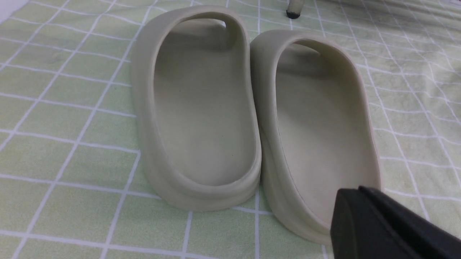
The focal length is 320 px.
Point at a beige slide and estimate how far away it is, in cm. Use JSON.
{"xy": [321, 155], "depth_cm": 26.8}
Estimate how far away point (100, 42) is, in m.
0.356
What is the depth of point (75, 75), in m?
0.313
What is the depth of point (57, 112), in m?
0.276
